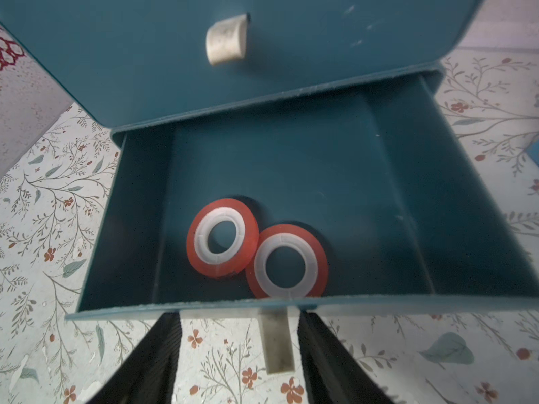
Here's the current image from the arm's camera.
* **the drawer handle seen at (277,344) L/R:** right
